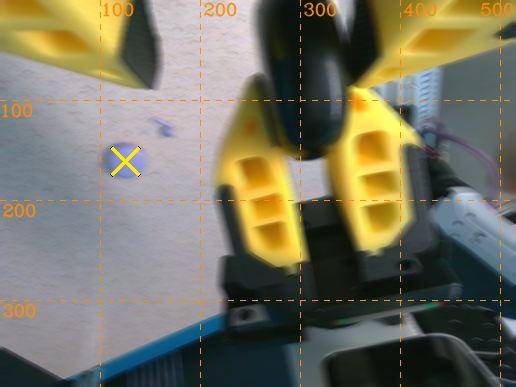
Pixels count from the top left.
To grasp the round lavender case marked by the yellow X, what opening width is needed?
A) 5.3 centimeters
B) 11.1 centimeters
A
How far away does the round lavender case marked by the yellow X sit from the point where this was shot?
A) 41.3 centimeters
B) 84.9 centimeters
A
